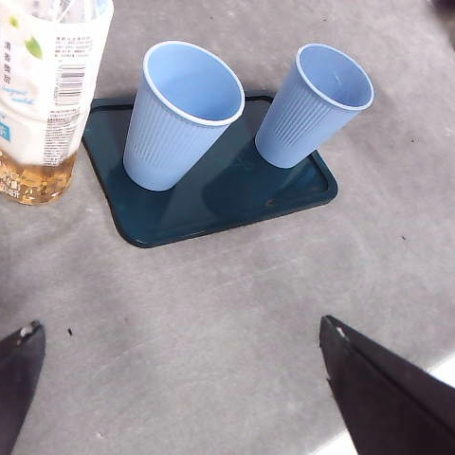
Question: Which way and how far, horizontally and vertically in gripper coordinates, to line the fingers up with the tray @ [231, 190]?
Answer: 4.7 centimetres right / 4.4 centimetres down

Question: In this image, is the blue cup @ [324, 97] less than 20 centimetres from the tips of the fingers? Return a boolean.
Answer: False

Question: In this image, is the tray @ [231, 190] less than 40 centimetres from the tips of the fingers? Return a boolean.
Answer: True

